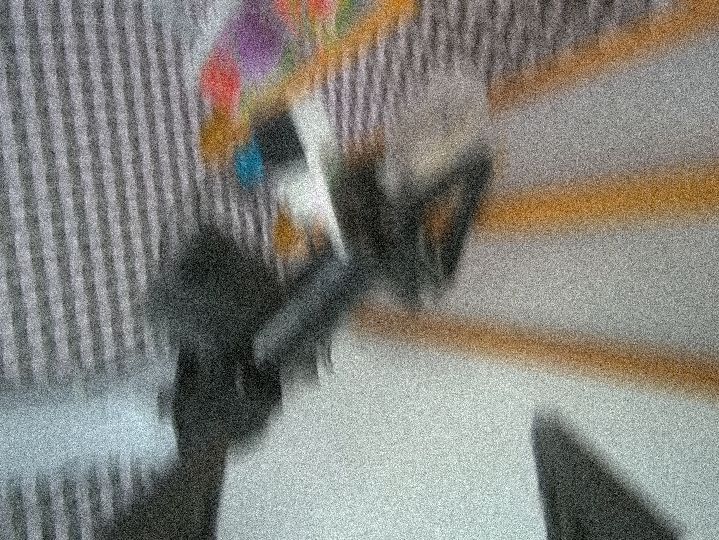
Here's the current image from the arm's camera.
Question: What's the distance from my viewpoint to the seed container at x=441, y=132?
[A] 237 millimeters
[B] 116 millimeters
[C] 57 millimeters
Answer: A

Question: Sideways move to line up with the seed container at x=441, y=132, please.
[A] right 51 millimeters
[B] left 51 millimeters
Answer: A

